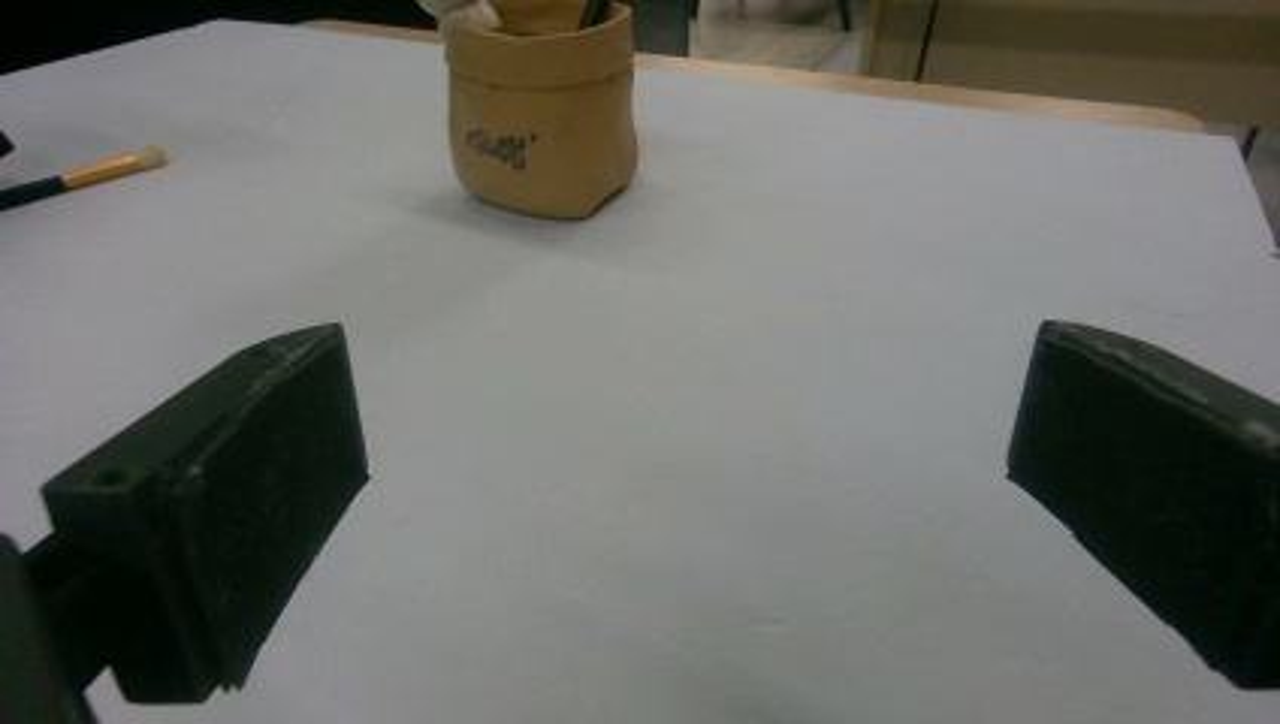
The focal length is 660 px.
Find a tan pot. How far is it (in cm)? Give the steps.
Location: (541, 113)
Endpoints: (451, 110), (629, 110)
Apparent size = 629 - 451 = 178 px
Actual size ≈ 7.6 cm
Distance = focal length · actual size / apparent size = 660 · 7.6 / 178 = 28.2 cm
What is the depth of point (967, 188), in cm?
29.7
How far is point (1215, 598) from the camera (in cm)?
6.4
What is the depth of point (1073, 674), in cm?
13.0
